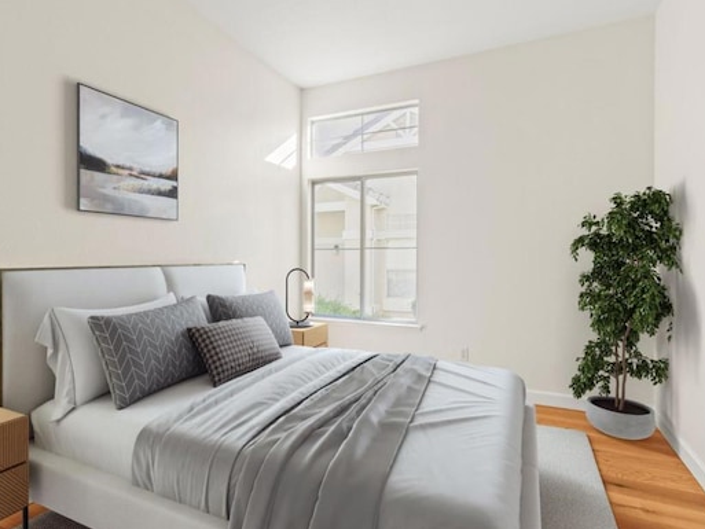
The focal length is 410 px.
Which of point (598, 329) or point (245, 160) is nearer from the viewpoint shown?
point (598, 329)

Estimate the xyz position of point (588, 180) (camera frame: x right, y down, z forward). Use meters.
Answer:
(1.91, -0.68, 3.46)

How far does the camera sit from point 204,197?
3.14 metres

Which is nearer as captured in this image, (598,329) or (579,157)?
(598,329)

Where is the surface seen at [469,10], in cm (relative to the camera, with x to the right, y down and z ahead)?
(86, -189, 311)

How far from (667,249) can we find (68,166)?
3622 millimetres

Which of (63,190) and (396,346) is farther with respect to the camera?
(396,346)

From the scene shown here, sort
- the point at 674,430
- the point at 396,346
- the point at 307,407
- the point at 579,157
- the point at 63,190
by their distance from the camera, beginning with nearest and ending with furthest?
the point at 307,407 → the point at 63,190 → the point at 674,430 → the point at 579,157 → the point at 396,346

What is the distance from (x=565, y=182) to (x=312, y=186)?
95.9 inches

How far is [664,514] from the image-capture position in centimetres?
213

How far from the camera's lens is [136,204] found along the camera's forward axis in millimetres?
2569

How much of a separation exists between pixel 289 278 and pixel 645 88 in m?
3.44

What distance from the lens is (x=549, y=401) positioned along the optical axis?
11.8 ft

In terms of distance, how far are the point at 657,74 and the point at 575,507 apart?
308 centimetres

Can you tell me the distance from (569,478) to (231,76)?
371 centimetres

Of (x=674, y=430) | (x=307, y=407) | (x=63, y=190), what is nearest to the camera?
(x=307, y=407)

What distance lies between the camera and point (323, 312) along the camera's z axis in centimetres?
452

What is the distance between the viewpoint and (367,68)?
13.1 feet

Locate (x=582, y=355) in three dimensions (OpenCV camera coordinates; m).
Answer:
(1.86, 0.74, 3.50)

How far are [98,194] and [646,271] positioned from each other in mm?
3415

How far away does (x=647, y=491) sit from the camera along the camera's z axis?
7.66 ft

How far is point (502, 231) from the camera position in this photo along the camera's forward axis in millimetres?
3711

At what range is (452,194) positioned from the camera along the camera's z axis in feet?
12.7
